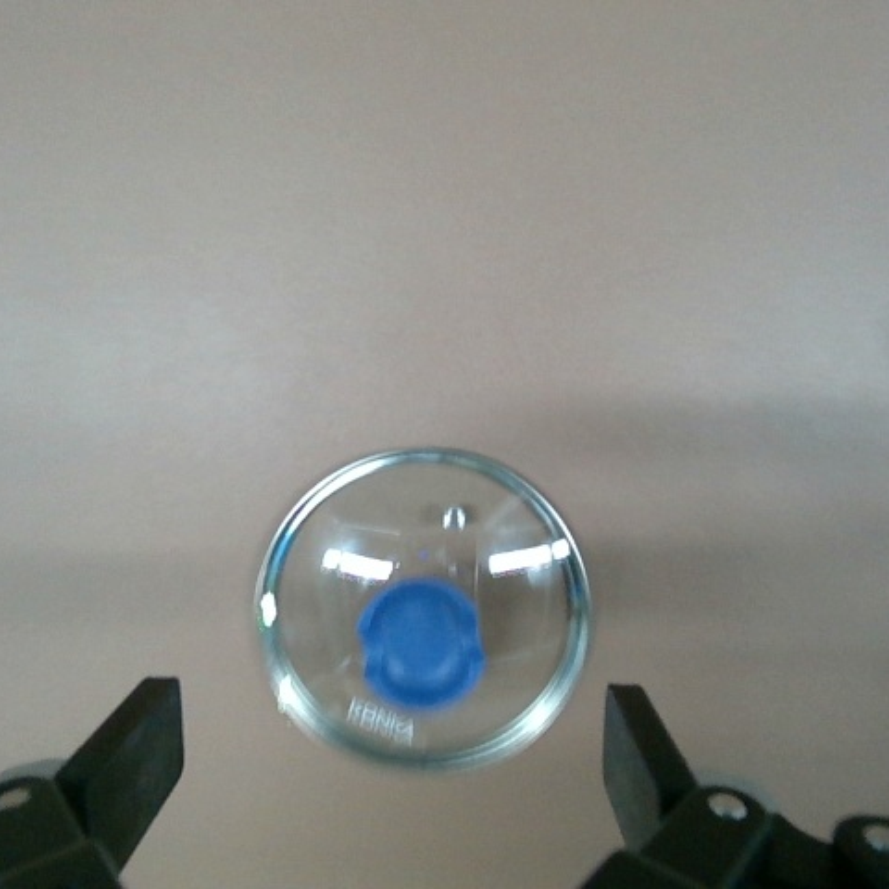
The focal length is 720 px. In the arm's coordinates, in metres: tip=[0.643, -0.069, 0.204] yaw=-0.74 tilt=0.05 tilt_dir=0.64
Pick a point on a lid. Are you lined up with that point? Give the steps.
Lid: pixel (423, 593)
Going straight down, the gripper lands at: (416, 554)
Offset right in the image ≈ 0.004 m
Offset up in the image ≈ -0.007 m
Image right, in the arm's axes = (cos(yaw), sin(yaw)) = (cos(-0.74), sin(-0.74)) = (0.738, -0.674)
Image up, in the arm's axes = (-sin(yaw), cos(yaw)) = (0.674, 0.738)
Move = offset right × image right + offset up × image up = 0.004 × (0.738, -0.674) + (-0.007) × (0.674, 0.738) = (-0.002, -0.008) m
New position = tip + move = (0.643, -0.069) + (-0.002, -0.008) = (0.641, -0.077) m
Length of the move = √((-0.002)² + (-0.008)²) = 0.008 m
Lined up (within 0.02 m)? 0.008 < 0.02, so yes
